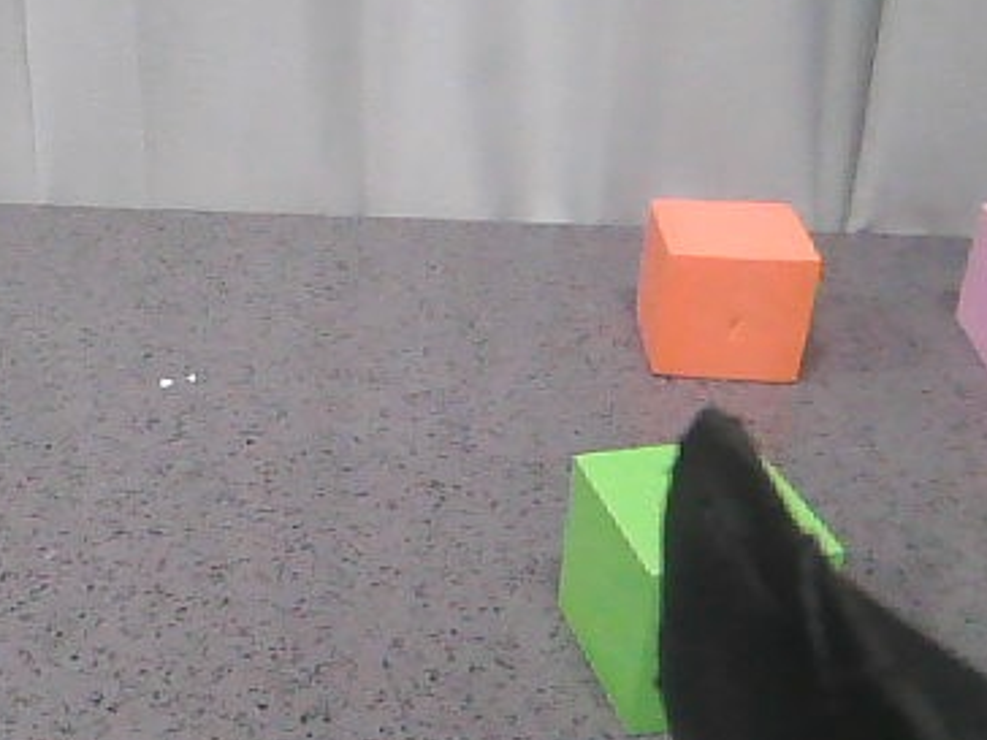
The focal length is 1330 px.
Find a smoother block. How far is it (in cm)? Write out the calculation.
Location: (728, 266)
Opposite edges: (723, 379), (734, 203)
Size in the image = √((734 - 723)² + (379 - 203)²) = 176 px
Real size ≈ 7.9 cm
Distance = focal length × real size / size in the image = 1330 × 7.9 / 176 = 59.7 cm
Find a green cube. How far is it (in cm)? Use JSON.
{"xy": [614, 548], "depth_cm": 40.2}
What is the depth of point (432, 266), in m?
0.685
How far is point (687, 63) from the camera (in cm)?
69.0
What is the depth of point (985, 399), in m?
0.572
